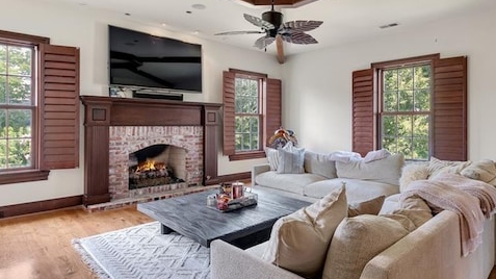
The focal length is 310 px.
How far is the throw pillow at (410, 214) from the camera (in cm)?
166.9
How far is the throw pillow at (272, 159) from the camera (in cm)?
476.2
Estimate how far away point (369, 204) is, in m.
1.676
